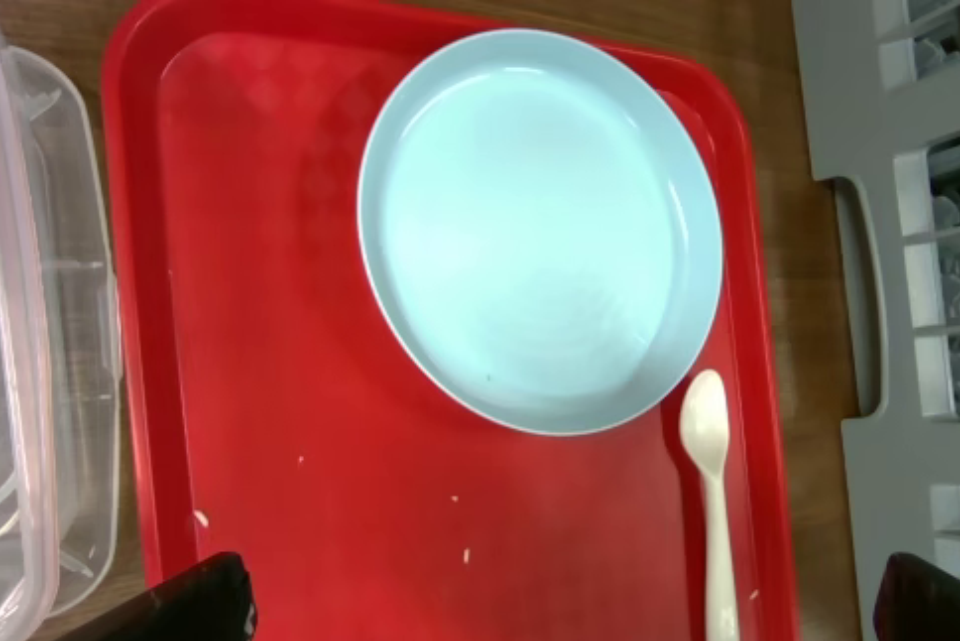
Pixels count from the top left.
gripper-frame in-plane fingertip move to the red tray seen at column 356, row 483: 9 cm to the left and 9 cm down
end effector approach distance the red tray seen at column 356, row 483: 14 cm
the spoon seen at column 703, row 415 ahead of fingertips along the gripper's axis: 22 cm
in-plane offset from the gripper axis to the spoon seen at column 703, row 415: 7 cm to the right and 10 cm down
